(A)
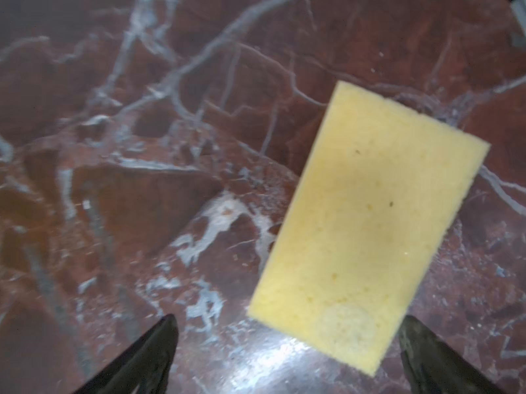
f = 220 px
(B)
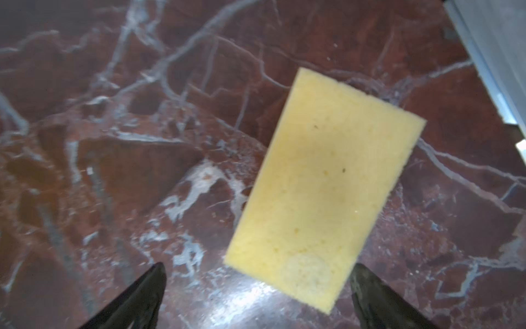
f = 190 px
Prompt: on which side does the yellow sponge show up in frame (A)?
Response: right

